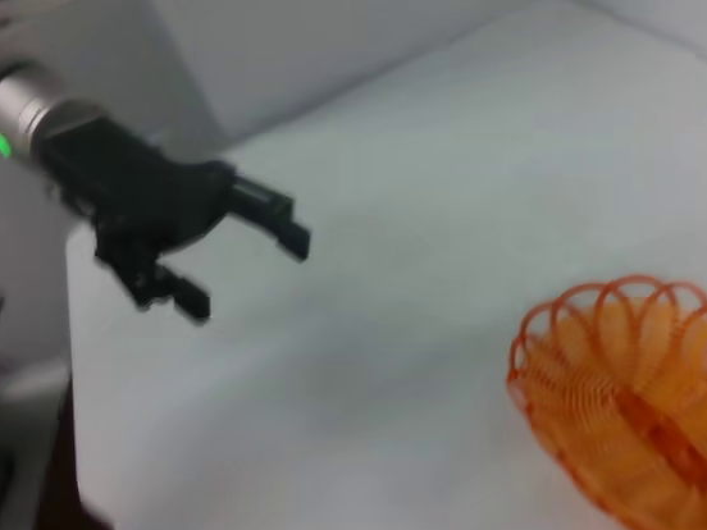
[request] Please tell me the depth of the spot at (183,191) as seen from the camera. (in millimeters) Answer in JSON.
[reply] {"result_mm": 350}
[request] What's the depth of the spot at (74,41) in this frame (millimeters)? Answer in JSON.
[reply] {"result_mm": 844}
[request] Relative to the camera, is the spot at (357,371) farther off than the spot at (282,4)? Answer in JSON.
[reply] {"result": false}
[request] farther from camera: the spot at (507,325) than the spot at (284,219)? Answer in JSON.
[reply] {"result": true}
